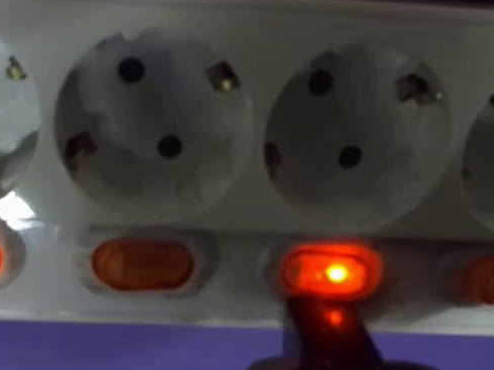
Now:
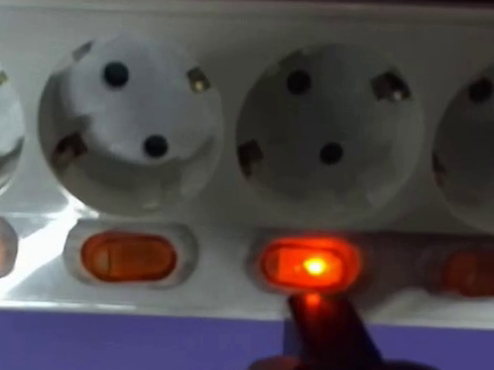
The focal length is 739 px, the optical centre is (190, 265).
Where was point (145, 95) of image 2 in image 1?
[161, 92]
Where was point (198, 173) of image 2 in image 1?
[216, 176]
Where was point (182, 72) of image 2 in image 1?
[202, 68]
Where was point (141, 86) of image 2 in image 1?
[157, 82]
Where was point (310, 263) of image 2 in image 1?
[331, 270]
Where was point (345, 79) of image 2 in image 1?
[369, 80]
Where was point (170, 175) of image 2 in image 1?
[186, 178]
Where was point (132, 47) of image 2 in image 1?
[156, 41]
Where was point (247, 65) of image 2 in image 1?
[280, 63]
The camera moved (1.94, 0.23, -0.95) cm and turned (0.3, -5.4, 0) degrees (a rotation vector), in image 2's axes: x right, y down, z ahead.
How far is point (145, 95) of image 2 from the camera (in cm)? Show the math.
Same point in image 1: (161, 92)
Lens distortion: small
With the camera's turn undone = (161, 92) rotated by (-0.3, 5.4, 0) degrees = (231, 96)
Parallax in x = 231 - 145 = 86 px
Pixels from centre = 231 - 190 = 41 px
Depth = (focal length * move right - pixels from centre * move ahead) / parallax = (739 * 1.94 - 41 * (-0.95)) / 86 = (1433.66 - (-38.95)) / 86 = 1472.61 / 86 = 17.1 cm
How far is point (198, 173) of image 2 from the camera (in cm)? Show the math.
Same point in image 1: (216, 176)
Lens distortion: small
With the camera's turn undone = (216, 176) rotated by (-0.3, 5.4, 0) degrees = (286, 179)
Parallax in x = 286 - 198 = 88 px
Pixels from centre = 286 - 190 = 96 px
Depth = (focal length * move right - pixels from centre * move ahead) / parallax = (739 * 1.94 - 96 * (-0.95)) / 88 = (1433.66 - (-91.2)) / 88 = 1524.86 / 88 = 17.3 cm
